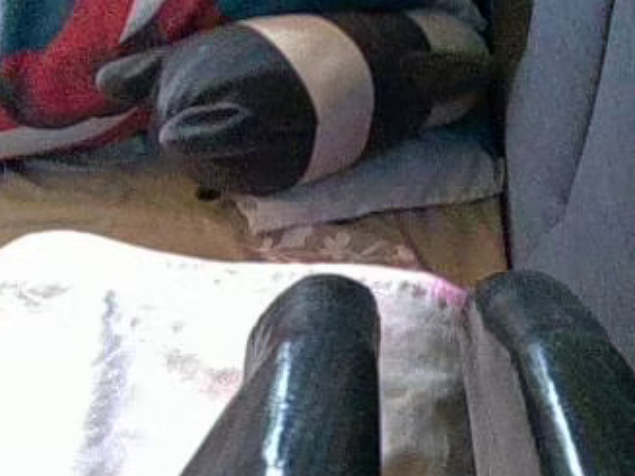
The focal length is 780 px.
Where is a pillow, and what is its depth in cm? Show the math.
Pixel: (270, 102)
Endpoints: (276, 19), (327, 176)
Size in pixels = sqrt((327 - 276)^2 + (176 - 19)^2) = 165 px
True size: about 13.3 cm
Depth = focal length * true size / size in pixels = 780 * 13.3 / 165 = 62.9 cm
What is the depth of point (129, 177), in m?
0.757
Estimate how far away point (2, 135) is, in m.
0.704
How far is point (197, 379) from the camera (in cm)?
41.7
